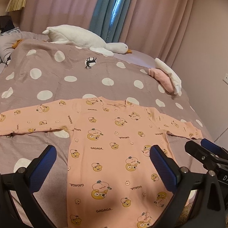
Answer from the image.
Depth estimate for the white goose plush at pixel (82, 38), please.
65 cm

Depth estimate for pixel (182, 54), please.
127 cm

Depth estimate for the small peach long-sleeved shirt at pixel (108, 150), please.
30 cm

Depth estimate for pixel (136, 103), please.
54 cm

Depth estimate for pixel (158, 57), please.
142 cm

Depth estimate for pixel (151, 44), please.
126 cm

